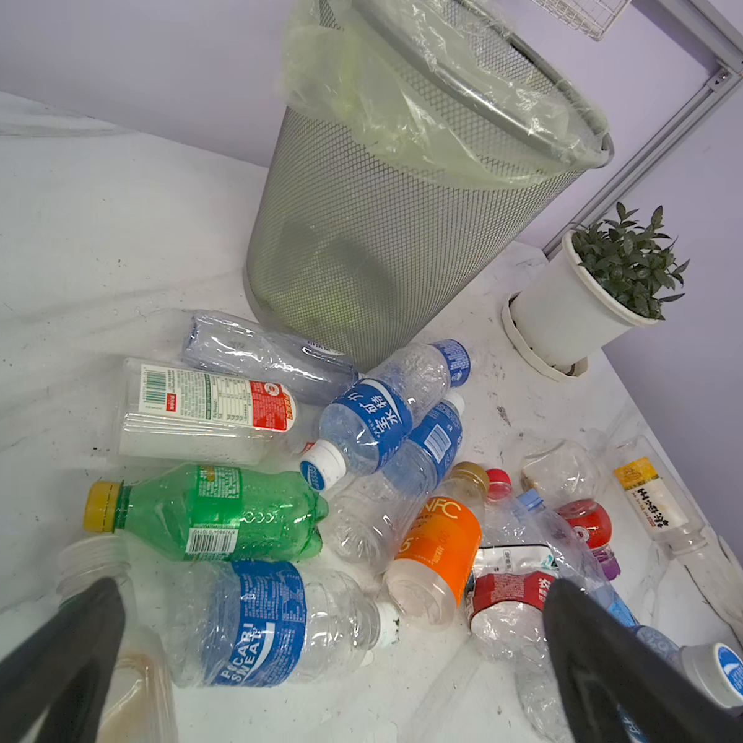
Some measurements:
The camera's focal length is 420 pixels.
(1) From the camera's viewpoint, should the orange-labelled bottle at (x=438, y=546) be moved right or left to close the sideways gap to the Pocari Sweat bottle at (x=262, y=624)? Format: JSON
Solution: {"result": "left"}
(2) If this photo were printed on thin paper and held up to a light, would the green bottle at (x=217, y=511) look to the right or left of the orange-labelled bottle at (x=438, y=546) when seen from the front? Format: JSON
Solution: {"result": "left"}
